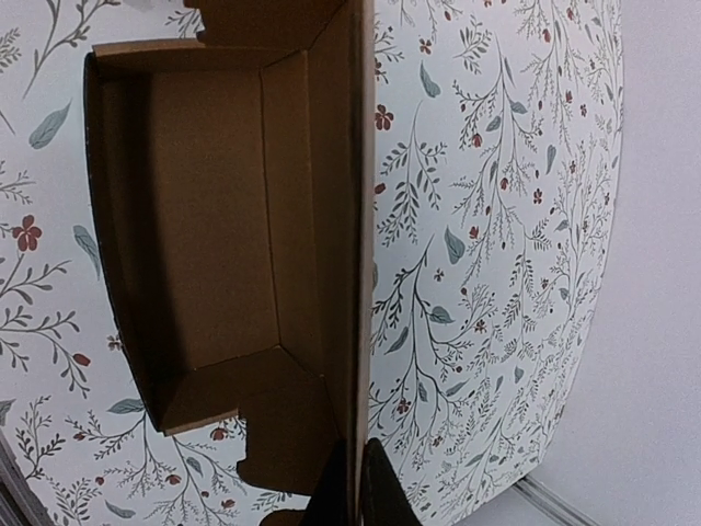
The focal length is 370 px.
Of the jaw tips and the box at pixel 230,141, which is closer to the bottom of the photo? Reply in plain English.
The jaw tips are nearer the bottom of the photo than the box at pixel 230,141.
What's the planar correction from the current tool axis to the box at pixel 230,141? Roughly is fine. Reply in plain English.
You'd move 7 centimetres left and 7 centimetres up.
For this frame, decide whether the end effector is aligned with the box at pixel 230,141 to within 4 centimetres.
nope
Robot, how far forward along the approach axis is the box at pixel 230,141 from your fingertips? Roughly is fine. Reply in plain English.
13 centimetres forward.
